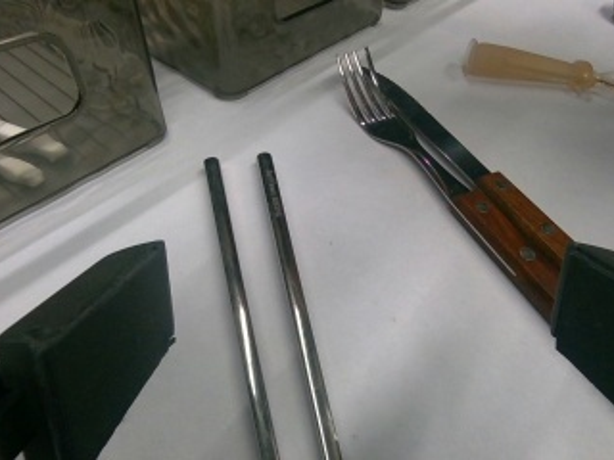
> From where the camera sits, does the amber plastic utensil located at <532, 68> lie nearer than point <415, 175>?
No
> Point <269, 252>: how much farther than point <164, 374> (cm)?
3.3
> distance from the knife located at <436, 135> to the amber plastic utensil located at <532, 68> (cm)?
9.9
> From the viewpoint of this shot, is point <449, 66> under 20 cm away?
No
> Has the fork located at <369, 96> got more than 10 cm of space between it and the camera?
Yes
> What distance separates the knife located at <436, 135> from the camera (cm)?
20.8
